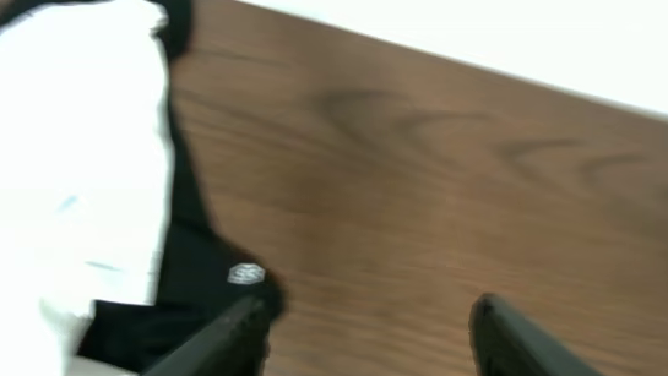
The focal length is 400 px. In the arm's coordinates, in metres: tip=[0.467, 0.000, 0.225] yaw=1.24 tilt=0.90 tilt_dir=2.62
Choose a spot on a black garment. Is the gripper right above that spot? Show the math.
Black garment: pixel (135, 333)
Spot straight below the gripper: (298, 339)
Error right in the image ≈ -0.110 m
Error up in the image ≈ 0.000 m
Image right, in the arm's axes = (cos(yaw), sin(yaw)) = (cos(1.24), sin(1.24)) = (0.325, 0.946)
Image up, in the arm's axes = (-sin(yaw), cos(yaw)) = (-0.946, 0.325)
Move = error right · image right + error up · image up = -0.110 · (0.325, 0.946) + 0.000 · (-0.946, 0.325) = (-0.036, -0.104) m
Goal = tip + move = (0.467, 0.000) + (-0.036, -0.104) = (0.431, -0.104) m
Distance to move = √((-0.036)² + (-0.104)²) = 0.110 m
Lined up (within 0.02 m)? 0.110 ≥ 0.02, so no
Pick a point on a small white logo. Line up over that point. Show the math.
Small white logo: pixel (246, 273)
Spot straight below the gripper: (298, 339)
Error right in the image ≈ -0.043 m
Error up in the image ≈ 0.045 m
Image right, in the arm's axes = (cos(yaw), sin(yaw)) = (cos(1.24), sin(1.24)) = (0.325, 0.946)
Image up, in the arm's axes = (-sin(yaw), cos(yaw)) = (-0.946, 0.325)
Move = error right · image right + error up · image up = -0.043 · (0.325, 0.946) + 0.045 · (-0.946, 0.325) = (-0.057, -0.026) m
Goal = tip + move = (0.467, 0.000) + (-0.057, -0.026) = (0.410, -0.026) m
Distance to move = √((-0.057)² + (-0.026)²) = 0.063 m
Lined up before moving (within 0.02 m)? 0.063 ≥ 0.02, so no
